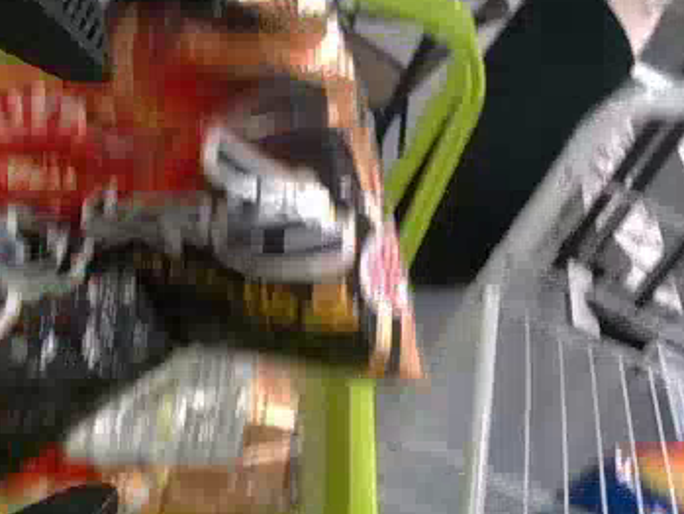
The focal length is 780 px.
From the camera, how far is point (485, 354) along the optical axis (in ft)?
1.557

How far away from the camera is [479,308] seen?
52.5cm

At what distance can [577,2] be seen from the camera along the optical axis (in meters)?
1.708

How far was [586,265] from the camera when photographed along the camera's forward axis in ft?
8.734
